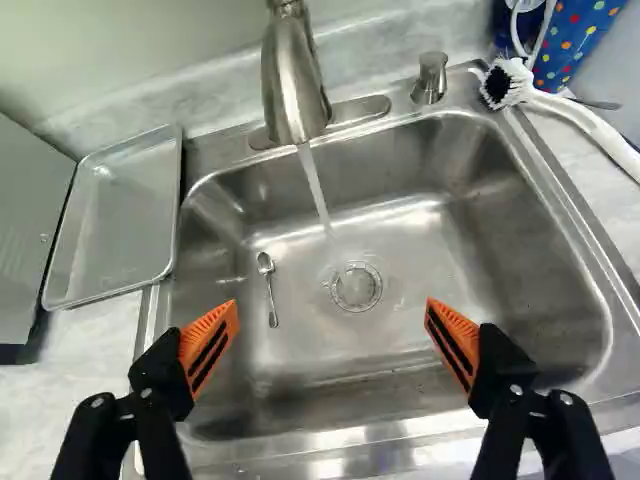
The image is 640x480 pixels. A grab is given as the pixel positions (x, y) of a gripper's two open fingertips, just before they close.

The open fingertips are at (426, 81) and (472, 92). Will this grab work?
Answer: No

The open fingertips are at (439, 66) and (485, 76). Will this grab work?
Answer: No

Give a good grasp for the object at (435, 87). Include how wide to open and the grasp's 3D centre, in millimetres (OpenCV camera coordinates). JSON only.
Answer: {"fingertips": [[410, 77], [453, 79]], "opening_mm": 67, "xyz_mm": [167, -279, 386]}

